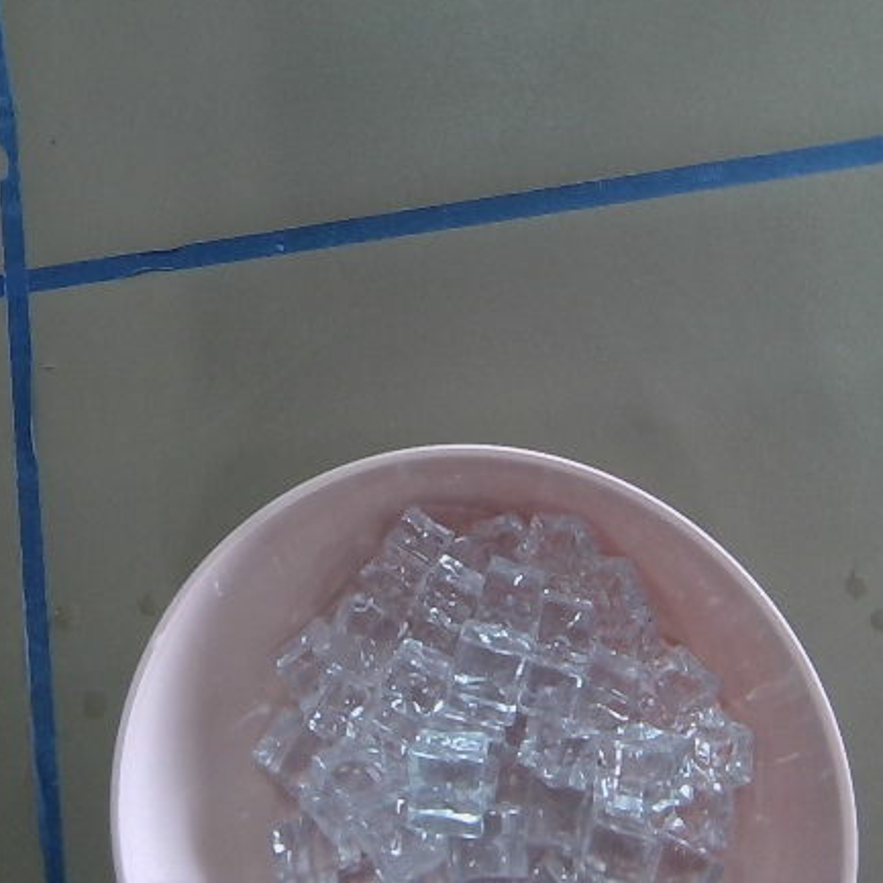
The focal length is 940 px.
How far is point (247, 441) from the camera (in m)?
0.377
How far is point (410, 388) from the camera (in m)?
0.369
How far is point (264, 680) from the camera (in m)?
0.327
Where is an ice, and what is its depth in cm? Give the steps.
Position in the image: (449, 771)
Edges: (450, 731), (450, 835)
Apparent size = 835 - 731 = 104 px
Real size: about 3.4 cm
Depth = focal length * real size / apparent size = 940 * 3.4 / 104 = 30.7 cm
